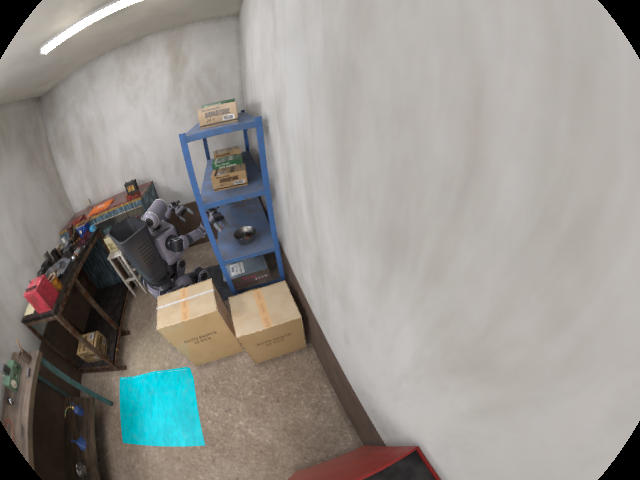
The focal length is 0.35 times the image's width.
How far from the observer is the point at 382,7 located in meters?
0.17

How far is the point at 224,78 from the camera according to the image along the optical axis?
1658 millimetres

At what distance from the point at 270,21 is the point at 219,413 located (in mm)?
2224

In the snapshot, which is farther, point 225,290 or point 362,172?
point 225,290

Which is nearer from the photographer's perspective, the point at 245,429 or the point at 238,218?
the point at 245,429

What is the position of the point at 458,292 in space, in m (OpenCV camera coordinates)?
(0.171, 0.065, 0.232)

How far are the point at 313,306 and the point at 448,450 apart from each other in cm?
90.2

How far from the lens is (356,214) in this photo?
436mm

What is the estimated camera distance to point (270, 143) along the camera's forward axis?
3.530 feet

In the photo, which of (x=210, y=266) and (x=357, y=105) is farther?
(x=210, y=266)

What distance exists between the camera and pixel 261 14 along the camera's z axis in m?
0.65

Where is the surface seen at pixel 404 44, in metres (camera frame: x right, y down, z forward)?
(0.103, -0.239, 0.182)

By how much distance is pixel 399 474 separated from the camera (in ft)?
1.01

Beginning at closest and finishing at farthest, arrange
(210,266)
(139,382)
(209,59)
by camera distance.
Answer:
(139,382) → (209,59) → (210,266)

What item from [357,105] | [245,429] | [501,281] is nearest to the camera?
[501,281]

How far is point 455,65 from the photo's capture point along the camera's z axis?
0.14 m

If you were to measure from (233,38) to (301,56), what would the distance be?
1.97m

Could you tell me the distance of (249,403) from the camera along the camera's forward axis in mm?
1195

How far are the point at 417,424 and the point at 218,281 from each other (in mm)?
2172

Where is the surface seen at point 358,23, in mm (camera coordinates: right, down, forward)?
(61, -341, 226)

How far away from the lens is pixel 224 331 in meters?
1.30

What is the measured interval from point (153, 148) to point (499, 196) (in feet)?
8.69

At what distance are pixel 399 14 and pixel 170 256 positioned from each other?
67.97 inches
